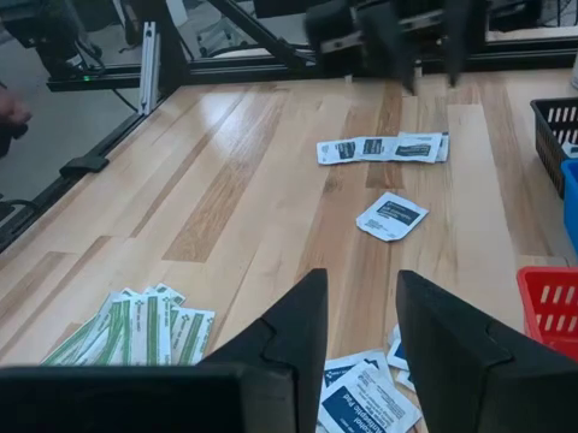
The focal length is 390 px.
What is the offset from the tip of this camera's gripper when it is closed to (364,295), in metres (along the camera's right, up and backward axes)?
(0.038, -0.043, -0.191)

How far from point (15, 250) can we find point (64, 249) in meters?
0.058

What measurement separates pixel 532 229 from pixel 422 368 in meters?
0.292

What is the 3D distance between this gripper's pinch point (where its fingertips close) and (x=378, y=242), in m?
0.237

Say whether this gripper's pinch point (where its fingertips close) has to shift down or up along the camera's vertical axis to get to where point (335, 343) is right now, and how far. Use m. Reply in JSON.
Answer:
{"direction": "down", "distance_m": 0.071}

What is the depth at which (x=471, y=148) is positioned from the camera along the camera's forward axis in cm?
41.6

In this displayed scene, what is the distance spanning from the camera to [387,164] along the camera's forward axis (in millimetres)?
422

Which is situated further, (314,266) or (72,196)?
(72,196)

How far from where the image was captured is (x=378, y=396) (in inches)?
9.26

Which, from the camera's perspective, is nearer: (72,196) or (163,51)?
(72,196)

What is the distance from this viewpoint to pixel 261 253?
356mm

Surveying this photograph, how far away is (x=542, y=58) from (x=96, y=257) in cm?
62.4

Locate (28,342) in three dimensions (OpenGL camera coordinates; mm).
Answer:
(-207, -101, -330)

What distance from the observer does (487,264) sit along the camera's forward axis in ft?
0.972

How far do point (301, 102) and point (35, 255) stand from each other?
0.380m

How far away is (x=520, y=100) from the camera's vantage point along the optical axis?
47.5 centimetres

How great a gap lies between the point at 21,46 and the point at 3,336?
640 mm

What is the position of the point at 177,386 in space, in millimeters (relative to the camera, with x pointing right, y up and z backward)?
(-10, -15, -36)

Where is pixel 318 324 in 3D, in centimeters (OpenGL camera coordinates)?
(0.6, -2.2, -7.9)

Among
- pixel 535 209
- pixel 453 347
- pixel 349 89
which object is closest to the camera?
pixel 453 347

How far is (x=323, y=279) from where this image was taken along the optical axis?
0.099m

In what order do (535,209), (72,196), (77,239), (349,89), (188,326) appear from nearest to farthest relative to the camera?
1. (188,326)
2. (535,209)
3. (77,239)
4. (72,196)
5. (349,89)

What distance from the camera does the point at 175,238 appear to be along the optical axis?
0.394m

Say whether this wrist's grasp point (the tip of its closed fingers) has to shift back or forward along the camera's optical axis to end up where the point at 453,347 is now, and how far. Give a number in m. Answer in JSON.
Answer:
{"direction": "back", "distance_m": 0.041}

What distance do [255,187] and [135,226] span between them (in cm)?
13.1

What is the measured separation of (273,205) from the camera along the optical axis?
16.00 inches

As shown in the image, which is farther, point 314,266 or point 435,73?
point 435,73
